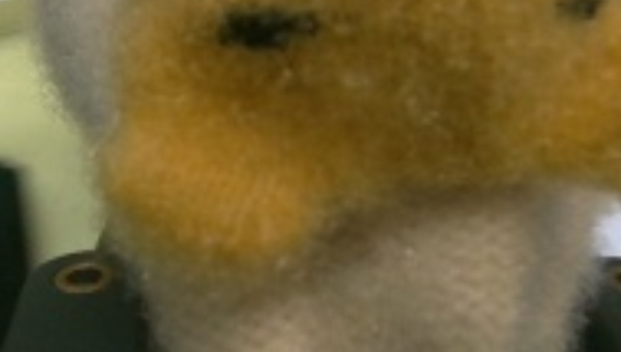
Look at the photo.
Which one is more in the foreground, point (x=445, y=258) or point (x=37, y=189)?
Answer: Point (x=445, y=258), I think.
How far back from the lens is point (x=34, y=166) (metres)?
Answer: Depth: 0.252 meters.
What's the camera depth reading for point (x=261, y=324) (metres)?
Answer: Around 0.067 meters.
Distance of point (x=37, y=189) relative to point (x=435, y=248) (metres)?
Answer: 0.212 meters
